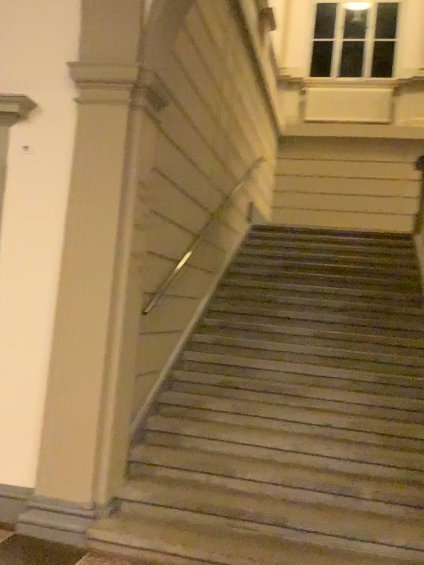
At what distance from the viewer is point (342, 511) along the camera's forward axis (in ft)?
13.3

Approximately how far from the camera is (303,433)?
4737mm

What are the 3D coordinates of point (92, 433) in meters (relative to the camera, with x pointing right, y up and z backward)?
(-0.75, -0.94, -4.00)

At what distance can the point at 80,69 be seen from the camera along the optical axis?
4.10 metres

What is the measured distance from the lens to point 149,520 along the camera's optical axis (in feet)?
12.9

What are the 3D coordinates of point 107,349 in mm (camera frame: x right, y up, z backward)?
(-657, -418, -4011)

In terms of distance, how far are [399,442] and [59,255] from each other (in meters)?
2.71

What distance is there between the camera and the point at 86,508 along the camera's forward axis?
3987 mm

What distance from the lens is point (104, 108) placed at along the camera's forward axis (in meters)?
4.08

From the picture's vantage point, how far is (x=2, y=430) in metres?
4.21

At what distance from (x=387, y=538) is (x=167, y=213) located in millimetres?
2558

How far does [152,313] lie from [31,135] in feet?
4.93

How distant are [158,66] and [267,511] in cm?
293

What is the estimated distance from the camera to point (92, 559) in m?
3.63

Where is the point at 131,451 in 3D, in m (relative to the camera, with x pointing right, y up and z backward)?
(-0.59, -1.23, -4.66)

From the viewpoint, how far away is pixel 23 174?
4.27 m

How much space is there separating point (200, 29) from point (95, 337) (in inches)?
97.9
